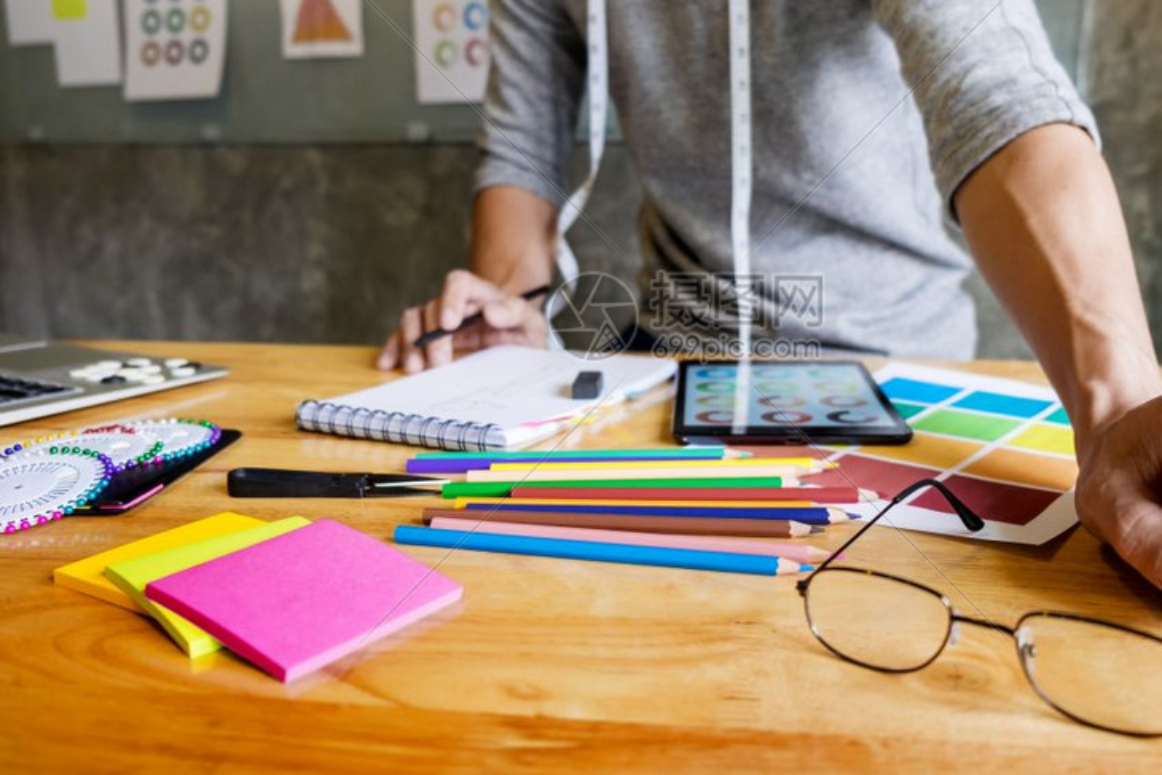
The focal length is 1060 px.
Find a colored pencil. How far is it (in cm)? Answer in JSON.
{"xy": [600, 552], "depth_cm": 40.8}
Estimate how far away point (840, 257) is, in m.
0.865
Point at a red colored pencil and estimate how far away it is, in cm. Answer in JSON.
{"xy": [705, 493], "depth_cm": 44.1}
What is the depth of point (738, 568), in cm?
39.6
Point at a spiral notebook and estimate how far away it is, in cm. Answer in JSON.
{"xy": [483, 401], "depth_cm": 60.1}
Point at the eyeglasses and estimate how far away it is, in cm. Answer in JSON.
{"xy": [1041, 640], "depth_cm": 35.7}
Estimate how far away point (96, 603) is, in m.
0.386
